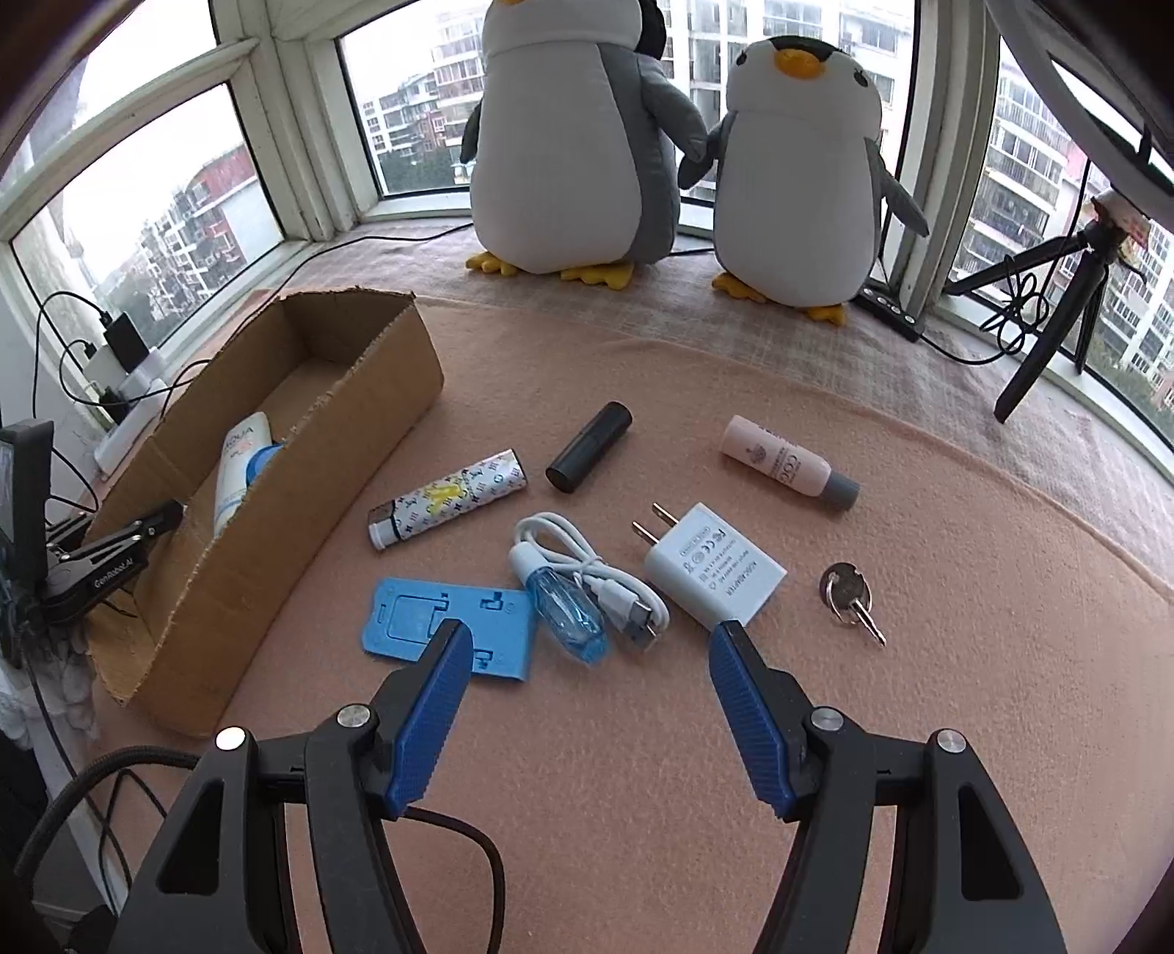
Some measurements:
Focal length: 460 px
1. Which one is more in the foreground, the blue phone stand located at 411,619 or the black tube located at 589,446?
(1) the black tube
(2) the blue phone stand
(2) the blue phone stand
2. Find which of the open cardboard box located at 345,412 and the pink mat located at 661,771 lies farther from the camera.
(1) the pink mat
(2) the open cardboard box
(2) the open cardboard box
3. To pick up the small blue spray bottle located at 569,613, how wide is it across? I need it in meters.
0.017 m
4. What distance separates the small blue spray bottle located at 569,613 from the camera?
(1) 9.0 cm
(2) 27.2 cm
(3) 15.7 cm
(3) 15.7 cm
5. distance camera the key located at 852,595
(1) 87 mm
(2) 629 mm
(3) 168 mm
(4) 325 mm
(3) 168 mm
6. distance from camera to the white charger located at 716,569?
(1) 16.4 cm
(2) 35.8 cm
(1) 16.4 cm
